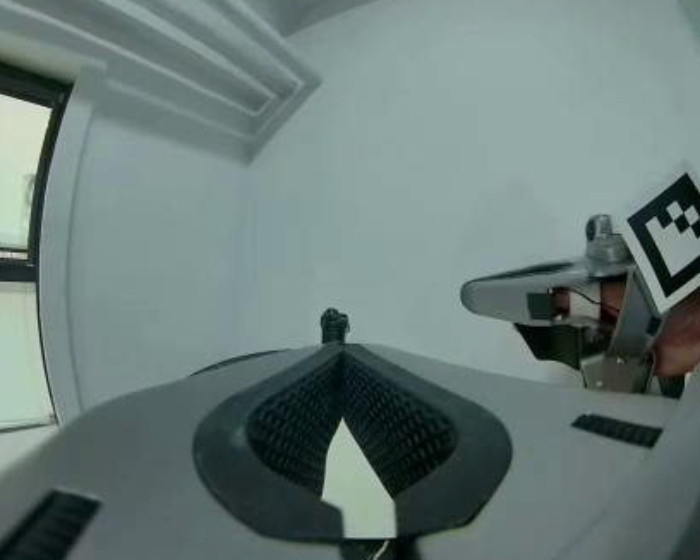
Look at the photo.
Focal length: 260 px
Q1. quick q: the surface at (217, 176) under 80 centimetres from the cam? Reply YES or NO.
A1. NO

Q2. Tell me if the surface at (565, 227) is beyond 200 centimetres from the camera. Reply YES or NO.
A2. NO

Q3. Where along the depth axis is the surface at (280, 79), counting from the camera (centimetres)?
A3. 118.6 centimetres or so.

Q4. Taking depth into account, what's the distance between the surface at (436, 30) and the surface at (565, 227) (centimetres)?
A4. Looks like 111.0 centimetres.

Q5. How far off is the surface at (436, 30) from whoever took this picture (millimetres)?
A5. 878 millimetres, roughly.

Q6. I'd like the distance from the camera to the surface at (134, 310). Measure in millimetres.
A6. Close to 1071 millimetres.

